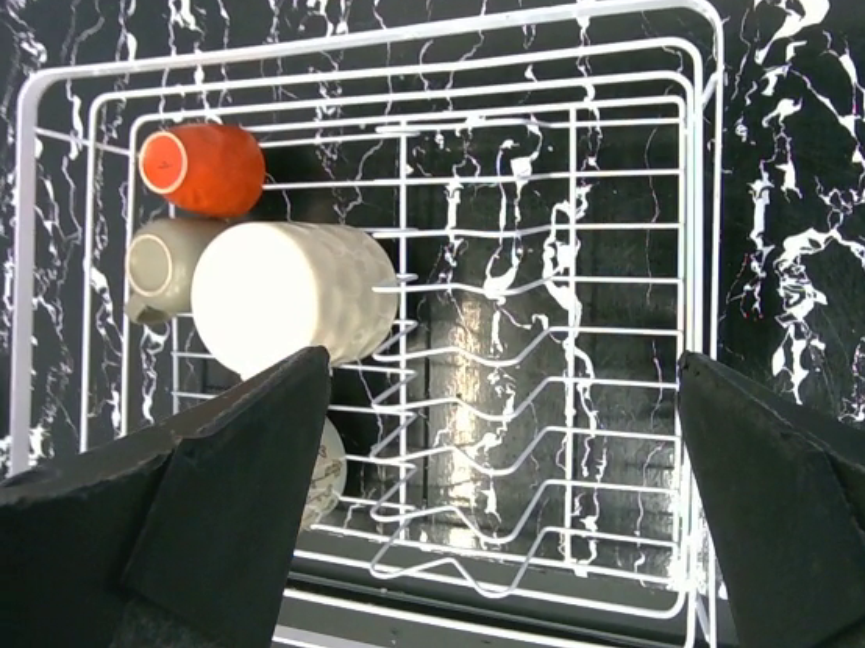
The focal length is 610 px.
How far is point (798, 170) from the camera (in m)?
0.346
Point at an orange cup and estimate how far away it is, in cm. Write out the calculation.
Location: (203, 166)
Edges: (202, 124), (202, 213)
Span in pixels = 213 - 124 = 89 px
Real span ≈ 5.7 cm
Depth = focal length × real span / span in pixels = 610 × 5.7 / 89 = 39.1 cm
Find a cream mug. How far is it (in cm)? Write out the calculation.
Location: (278, 288)
Edges: (192, 309), (395, 277)
Span in pixels = √((395 - 192)² + (309 - 277)²) = 206 px
Real span ≈ 11.4 cm
Depth = focal length × real span / span in pixels = 610 × 11.4 / 206 = 33.8 cm
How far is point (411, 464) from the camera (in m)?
0.412
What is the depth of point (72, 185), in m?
0.506
